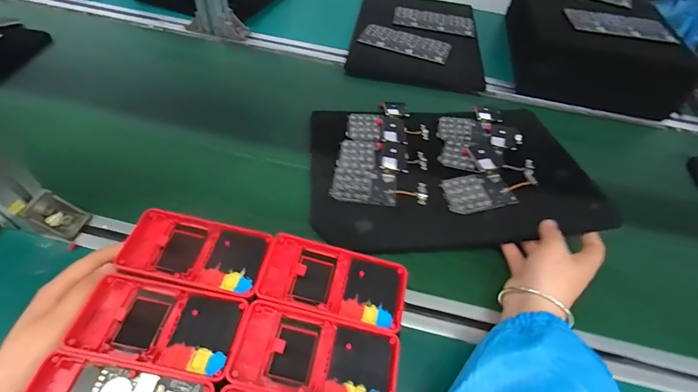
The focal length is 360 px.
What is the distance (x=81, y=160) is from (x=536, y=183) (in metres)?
0.60

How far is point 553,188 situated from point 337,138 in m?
0.29

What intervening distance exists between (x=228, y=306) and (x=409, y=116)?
391 mm

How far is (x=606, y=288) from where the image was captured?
1.541 ft

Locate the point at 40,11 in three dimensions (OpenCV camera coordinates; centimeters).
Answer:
(-59.4, -35.6, 70.0)

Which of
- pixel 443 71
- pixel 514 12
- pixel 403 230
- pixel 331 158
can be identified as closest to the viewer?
pixel 403 230

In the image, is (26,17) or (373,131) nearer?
(373,131)

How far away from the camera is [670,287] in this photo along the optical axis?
44.8 cm

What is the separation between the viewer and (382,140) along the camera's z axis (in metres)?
0.52

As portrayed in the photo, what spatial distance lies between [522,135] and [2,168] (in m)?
0.68

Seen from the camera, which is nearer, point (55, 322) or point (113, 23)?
point (55, 322)

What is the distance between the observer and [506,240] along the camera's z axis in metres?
0.42

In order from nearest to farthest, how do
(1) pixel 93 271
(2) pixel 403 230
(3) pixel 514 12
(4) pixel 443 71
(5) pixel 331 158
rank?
1. (1) pixel 93 271
2. (2) pixel 403 230
3. (5) pixel 331 158
4. (4) pixel 443 71
5. (3) pixel 514 12

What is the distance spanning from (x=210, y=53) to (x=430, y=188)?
0.51 m

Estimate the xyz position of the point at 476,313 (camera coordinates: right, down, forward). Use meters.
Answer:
(0.134, 0.123, 0.380)

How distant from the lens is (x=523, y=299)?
0.34 m

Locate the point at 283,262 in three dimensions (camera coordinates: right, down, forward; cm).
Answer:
(-5.7, 5.8, 31.5)

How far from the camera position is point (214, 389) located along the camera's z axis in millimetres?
253

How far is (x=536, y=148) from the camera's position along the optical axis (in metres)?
0.50

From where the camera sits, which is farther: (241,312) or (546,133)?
(546,133)

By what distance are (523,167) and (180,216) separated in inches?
16.15

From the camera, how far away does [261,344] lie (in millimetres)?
278

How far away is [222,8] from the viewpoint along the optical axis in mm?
657
